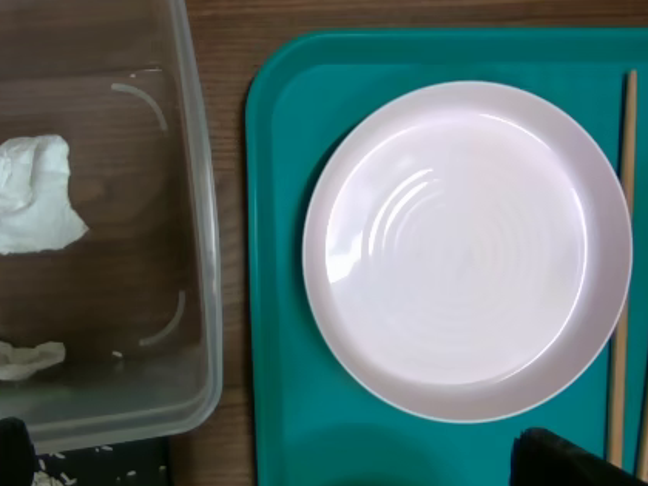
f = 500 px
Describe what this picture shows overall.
A shiny, pale round plate sits on a teal tray, with wooden chopsticks along the right side. To the left is a clear plastic container with crumpled white pieces in view, and both rest on a dark wooden surface. Dark gripper parts show at the bottom edge, and small white grains are scattered on something black at the lower left.

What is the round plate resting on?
A tray

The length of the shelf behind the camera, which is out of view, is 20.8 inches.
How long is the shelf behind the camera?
20.8 inches

What's the camera's distance to the plate at [466, 246] in millimetres? Digits only.
291

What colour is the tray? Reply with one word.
Teal

Does a 350 millimetres opening suffice to grasp the plate at [466, 246] across its width? (Y/N)
Y

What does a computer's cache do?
It keeps recently or often used data close at hand so it can be reached more quickly.

